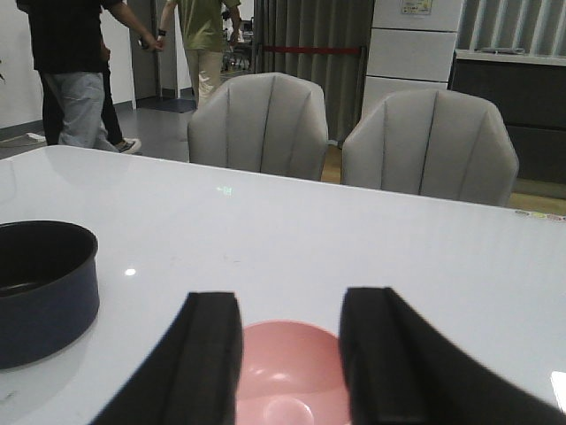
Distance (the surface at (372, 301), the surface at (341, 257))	56.0 centimetres.
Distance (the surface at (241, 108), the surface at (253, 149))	13.9 centimetres.
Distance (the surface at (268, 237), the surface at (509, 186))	74.7 centimetres.
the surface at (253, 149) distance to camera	147.1 centimetres.
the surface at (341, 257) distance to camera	65.7 centimetres.
